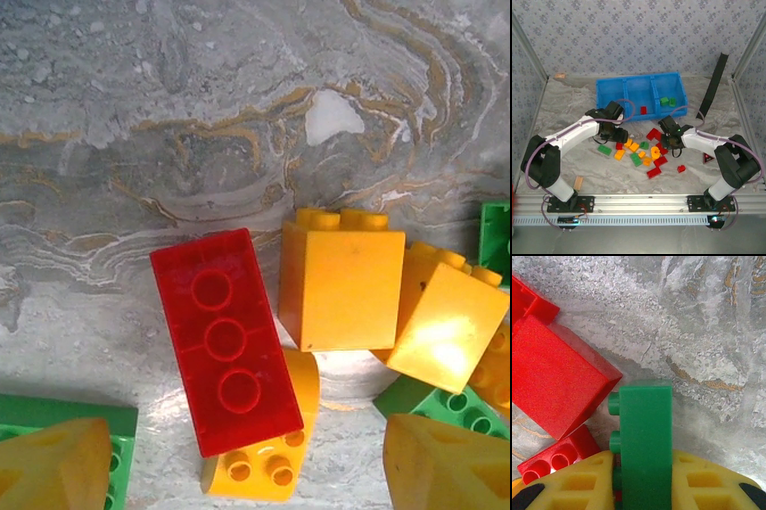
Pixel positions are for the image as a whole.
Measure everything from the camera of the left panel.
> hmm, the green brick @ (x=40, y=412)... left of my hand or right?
Left.
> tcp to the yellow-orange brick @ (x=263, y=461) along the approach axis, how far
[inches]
1.9in.
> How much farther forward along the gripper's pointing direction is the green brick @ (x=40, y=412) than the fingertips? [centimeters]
5.1cm.
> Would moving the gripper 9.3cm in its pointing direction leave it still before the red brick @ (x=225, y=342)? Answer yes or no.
No.
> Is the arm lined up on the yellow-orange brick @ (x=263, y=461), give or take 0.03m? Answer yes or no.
No.
